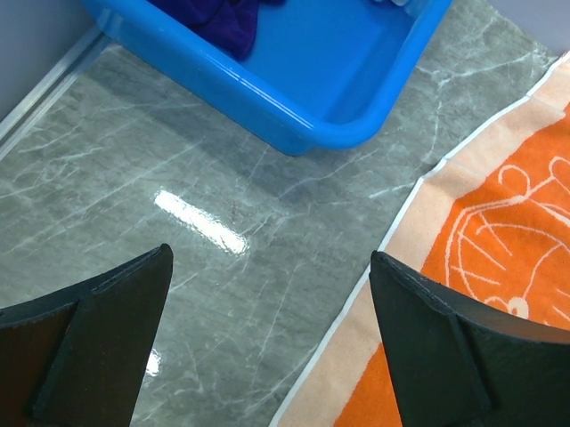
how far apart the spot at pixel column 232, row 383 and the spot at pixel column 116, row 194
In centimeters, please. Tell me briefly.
Straight line: 20.4 cm.
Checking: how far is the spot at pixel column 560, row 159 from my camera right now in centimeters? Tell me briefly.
Roughly 43.8 cm.
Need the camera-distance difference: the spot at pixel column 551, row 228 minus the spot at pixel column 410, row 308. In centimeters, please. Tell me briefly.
About 31.3 cm further away.
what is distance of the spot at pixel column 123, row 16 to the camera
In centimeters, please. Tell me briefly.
It's roughly 23.3 cm from the lens.
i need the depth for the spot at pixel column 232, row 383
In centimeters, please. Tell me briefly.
I'd say 31.4 cm.
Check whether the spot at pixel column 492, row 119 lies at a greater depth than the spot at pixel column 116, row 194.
yep
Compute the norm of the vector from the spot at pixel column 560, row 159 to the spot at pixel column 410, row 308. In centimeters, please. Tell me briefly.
Looks like 47.0 cm.
